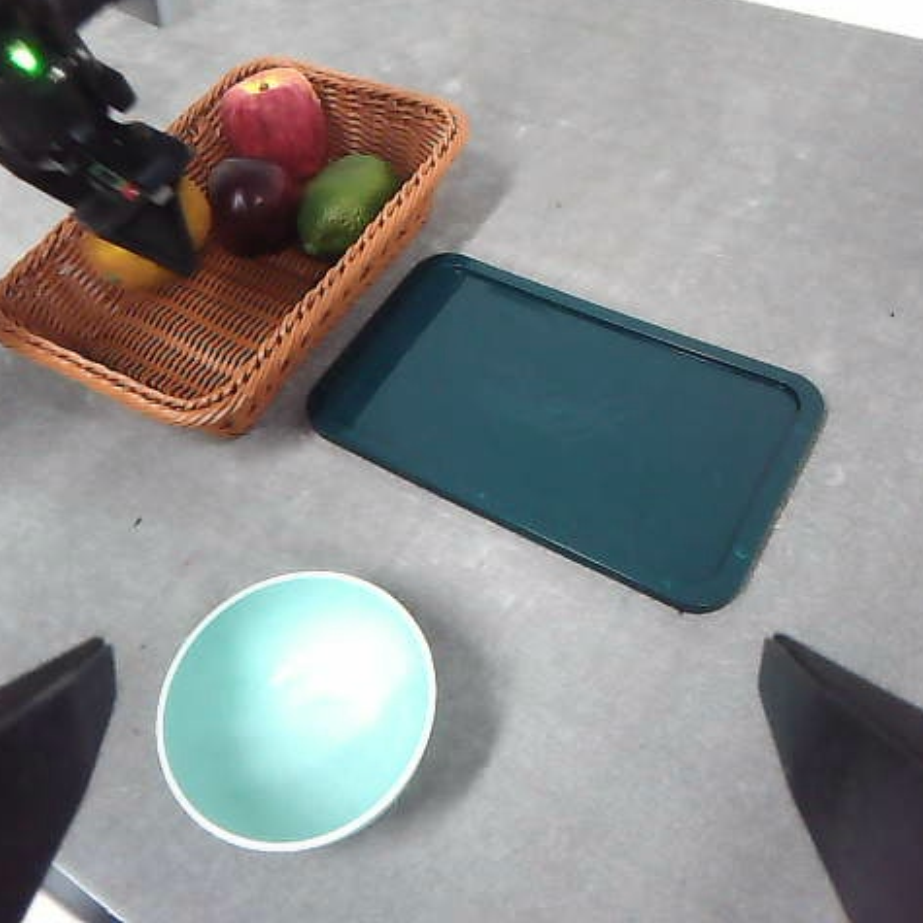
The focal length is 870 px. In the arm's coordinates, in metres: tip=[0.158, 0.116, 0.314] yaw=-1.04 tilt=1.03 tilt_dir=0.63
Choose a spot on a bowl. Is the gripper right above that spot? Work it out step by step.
Bowl: pixel (298, 710)
Where the gripper would land: below the image
Error right in the image ≈ -0.113 m
Error up in the image ≈ 0.110 m
Image right, in the arm's axes = (cos(yaw), sin(yaw)) = (cos(-1.04), sin(-1.04)) = (0.506, -0.862)
Image up, in the arm's axes = (-sin(yaw), cos(yaw)) = (0.862, 0.506)
Move = error right * image right + error up * image up = -0.113 * (0.506, -0.862) + 0.110 * (0.862, 0.506) = (0.038, 0.153) m
Target = tip + move = (0.158, 0.116) + (0.038, 0.153) = (0.196, 0.269) m
Distance to move = sqrt(0.038^2 + 0.153^2) = 0.158 m
Lined up (within 0.02 m)? 0.158 >= 0.02, so no
